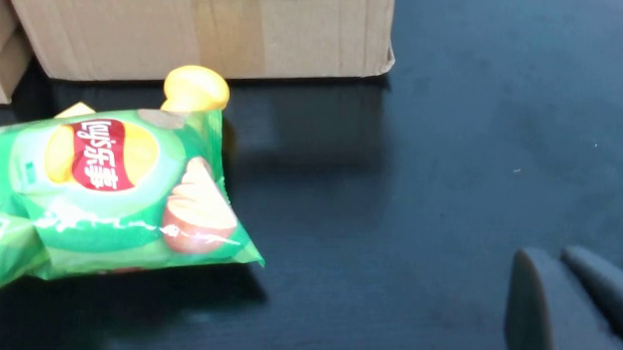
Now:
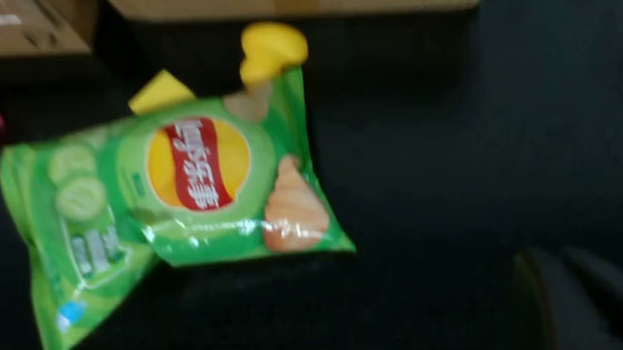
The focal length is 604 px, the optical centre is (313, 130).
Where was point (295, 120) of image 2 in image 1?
[210, 138]
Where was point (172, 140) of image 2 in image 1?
[76, 131]
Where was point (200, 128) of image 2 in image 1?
[108, 125]
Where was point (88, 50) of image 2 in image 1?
[5, 101]
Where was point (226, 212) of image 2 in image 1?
[123, 196]
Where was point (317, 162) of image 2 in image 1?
[232, 194]
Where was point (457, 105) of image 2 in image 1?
[375, 147]
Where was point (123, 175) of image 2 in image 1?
[16, 163]
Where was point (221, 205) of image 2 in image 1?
[119, 189]
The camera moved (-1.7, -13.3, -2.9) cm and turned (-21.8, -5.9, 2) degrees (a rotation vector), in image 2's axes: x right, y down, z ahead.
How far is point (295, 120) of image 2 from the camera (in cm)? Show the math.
Match in image 1: (210, 138)
Lens distortion: small
Without the rotation = (210, 138) rotated by (21.8, 5.9, -2) degrees = (265, -98)
Disparity in y = -98 − 120 = -218 px
Pixels from centre = -98 − 130 = -228 px
Depth = (focal length × move down − pixels from centre × move ahead) / disparity = (604 × (-13.3) − (-228) × (-2.9)) / (-218) = (-8033.2 − 661.2) / (-218) = -8694.4 / (-218) = 39.9 cm
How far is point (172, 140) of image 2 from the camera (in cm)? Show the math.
Match in image 1: (76, 131)
Lens distortion: small
Without the rotation = (76, 131) rotated by (21.8, 5.9, -2) degrees = (128, -98)
Disparity in y = -98 − 140 = -238 px
Pixels from centre = -98 − 130 = -228 px
Depth = (focal length × move down − pixels from centre × move ahead) / disparity = (604 × (-13.3) − (-228) × (-2.9)) / (-238) = (-8033.2 − 661.2) / (-238) = -8694.4 / (-238) = 36.5 cm
